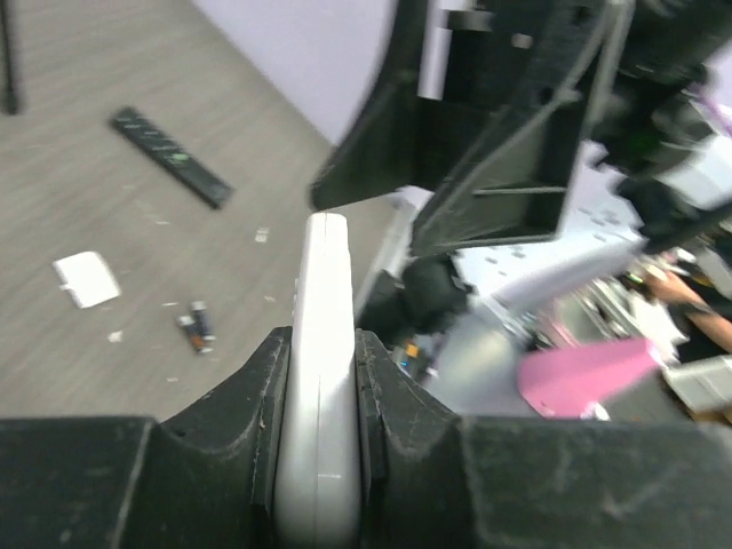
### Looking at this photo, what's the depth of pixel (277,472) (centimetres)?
roughly 8.5 centimetres

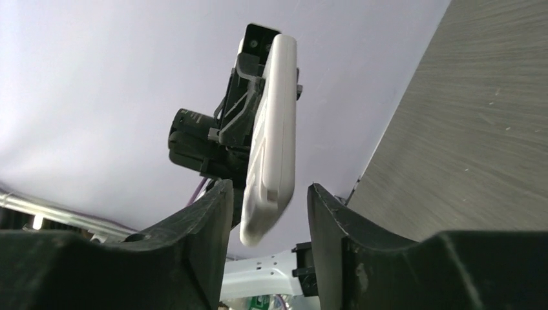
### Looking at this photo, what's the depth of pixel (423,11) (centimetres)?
roughly 66.3 centimetres

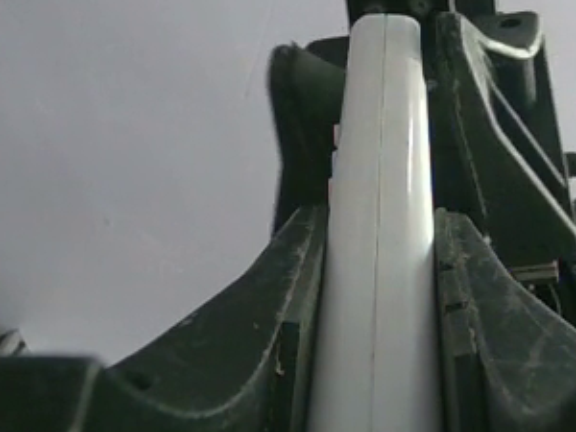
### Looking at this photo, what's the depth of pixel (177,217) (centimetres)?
roughly 85.9 centimetres

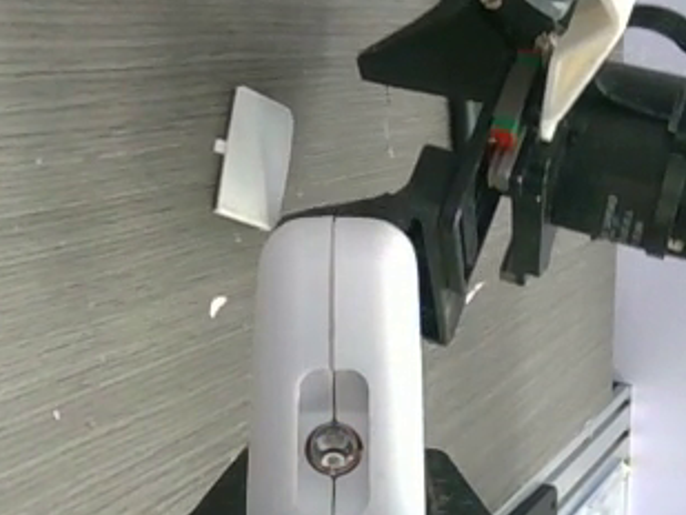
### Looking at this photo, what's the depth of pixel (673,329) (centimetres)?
roughly 81.9 centimetres

